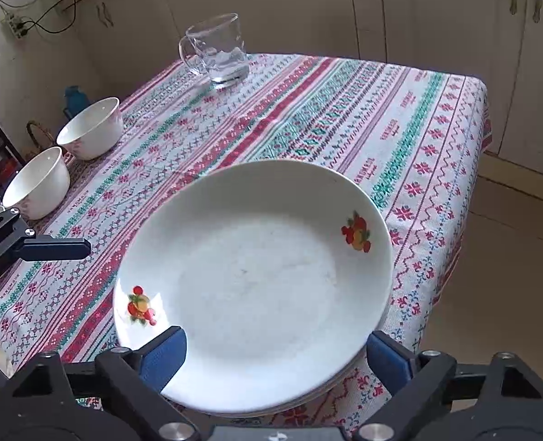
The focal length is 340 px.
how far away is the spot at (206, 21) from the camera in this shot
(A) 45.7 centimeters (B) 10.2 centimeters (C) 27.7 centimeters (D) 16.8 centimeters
A
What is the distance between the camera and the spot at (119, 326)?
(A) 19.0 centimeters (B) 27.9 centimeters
A
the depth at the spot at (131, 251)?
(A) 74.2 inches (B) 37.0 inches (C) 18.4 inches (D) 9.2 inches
D
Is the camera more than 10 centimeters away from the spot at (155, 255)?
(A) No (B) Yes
B
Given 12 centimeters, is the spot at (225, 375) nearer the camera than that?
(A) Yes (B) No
B
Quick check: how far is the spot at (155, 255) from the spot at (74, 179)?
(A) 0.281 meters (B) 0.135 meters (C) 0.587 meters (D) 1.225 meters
A
